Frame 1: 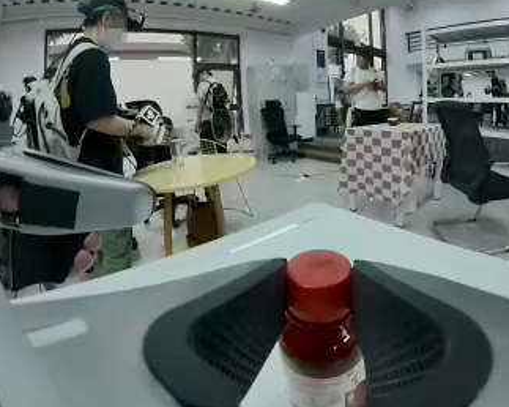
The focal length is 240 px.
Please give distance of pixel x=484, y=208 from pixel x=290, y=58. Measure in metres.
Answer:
4.89
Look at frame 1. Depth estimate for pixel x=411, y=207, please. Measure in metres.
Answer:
1.51
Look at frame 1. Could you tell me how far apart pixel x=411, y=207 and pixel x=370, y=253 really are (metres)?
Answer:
1.58
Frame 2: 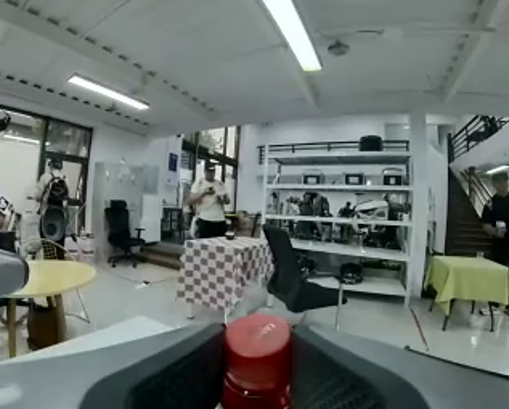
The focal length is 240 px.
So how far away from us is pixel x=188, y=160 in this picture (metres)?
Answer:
5.94
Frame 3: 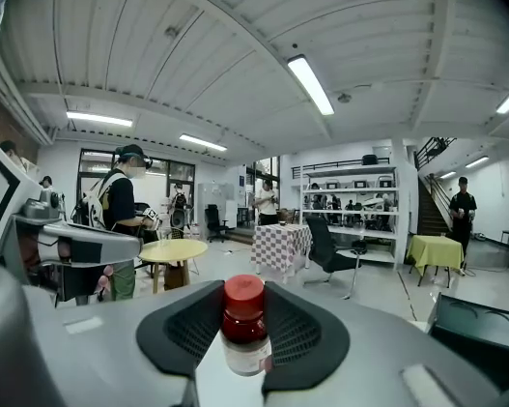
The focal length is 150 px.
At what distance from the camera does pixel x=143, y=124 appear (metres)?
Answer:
2.58
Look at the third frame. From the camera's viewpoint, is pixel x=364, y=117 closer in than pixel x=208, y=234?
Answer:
Yes
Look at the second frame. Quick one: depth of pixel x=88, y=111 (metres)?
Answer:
4.11
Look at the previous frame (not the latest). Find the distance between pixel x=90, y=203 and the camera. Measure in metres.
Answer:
4.31
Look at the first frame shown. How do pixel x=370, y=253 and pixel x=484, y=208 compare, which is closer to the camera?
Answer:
pixel x=370, y=253
